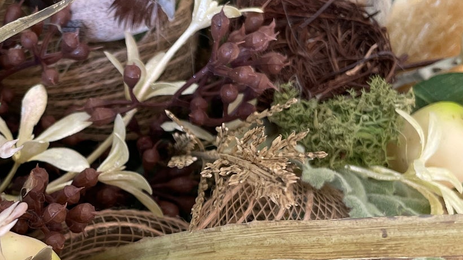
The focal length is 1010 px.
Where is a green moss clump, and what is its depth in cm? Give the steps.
Location: (346, 122)
Endpoints: (272, 121), (402, 122)
Apparent span = √((402 - 272)² + (122 - 121)²) = 130 px
Real span ≈ 5.2 cm
Depth = focal length · real span / apparent span = 1010 · 5.2 / 130 = 40.4 cm
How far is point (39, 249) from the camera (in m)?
0.34
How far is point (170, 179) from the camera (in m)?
0.43
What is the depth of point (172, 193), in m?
0.43
